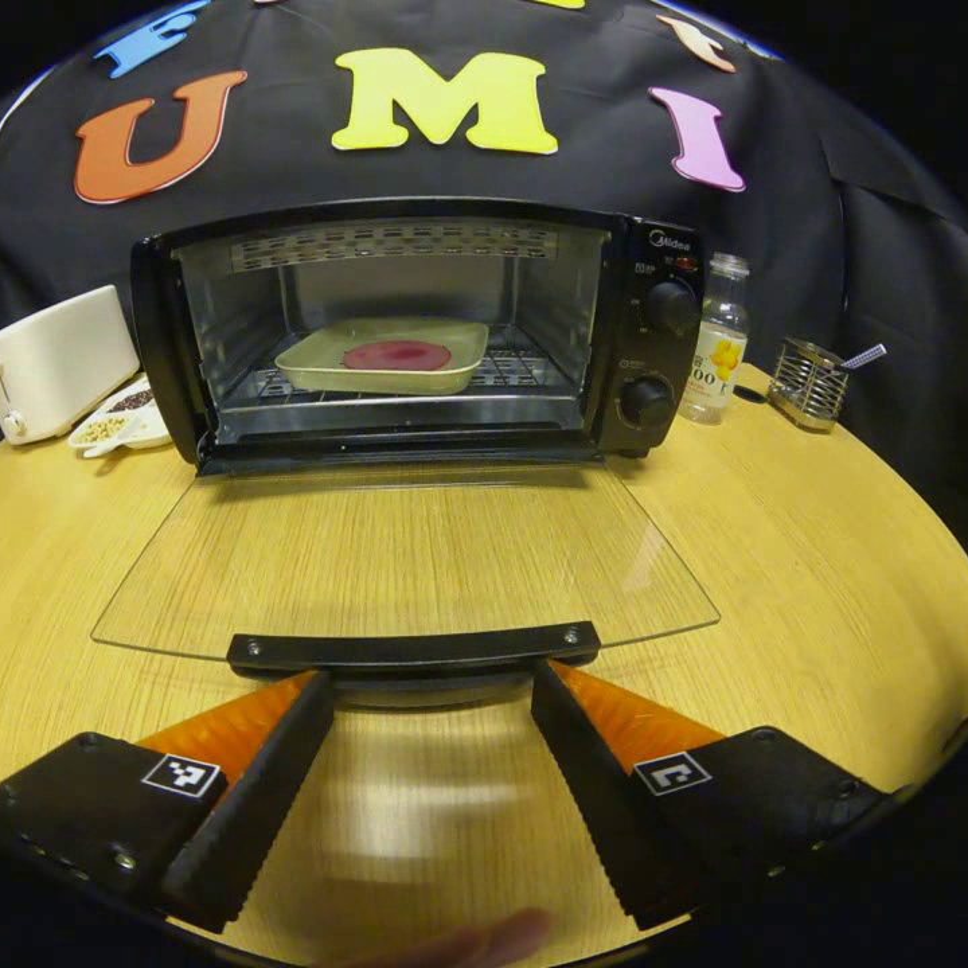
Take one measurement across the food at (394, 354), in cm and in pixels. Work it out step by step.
True span: about 7.8 cm
Edge pixels: (344, 354), (451, 354)
Span in the image = 451 - 344 = 107 px
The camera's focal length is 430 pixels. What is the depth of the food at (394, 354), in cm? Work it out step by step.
Distance from the camera = focal length * true span / span in the image = 430 * 7.8 / 107 = 31.3 cm
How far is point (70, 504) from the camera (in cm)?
25.1
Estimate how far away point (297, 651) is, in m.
0.143
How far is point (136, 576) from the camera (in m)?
0.199
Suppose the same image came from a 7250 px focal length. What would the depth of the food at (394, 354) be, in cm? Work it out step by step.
Distance from the camera = focal length * true span / span in the image = 7250 * 7.8 / 107 = 528.5 cm
